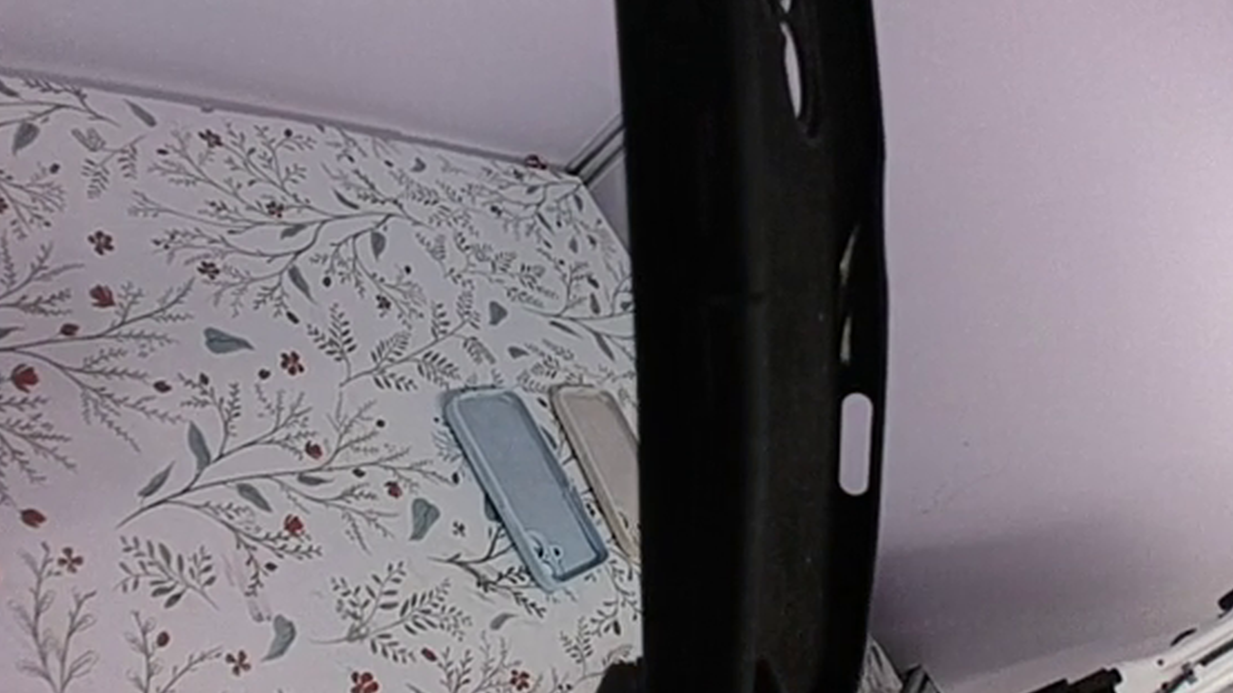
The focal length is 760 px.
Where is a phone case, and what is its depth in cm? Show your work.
Pixel: (532, 497)
Endpoints: (474, 392), (577, 575)
Size in pixels = sqrt((577 - 474)^2 + (575 - 392)^2) = 210 px
Real size ≈ 15.1 cm
Depth = focal length * real size / size in pixels = 760 * 15.1 / 210 = 54.6 cm
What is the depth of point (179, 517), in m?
0.310
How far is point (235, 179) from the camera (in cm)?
47.3
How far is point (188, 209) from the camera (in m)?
0.424
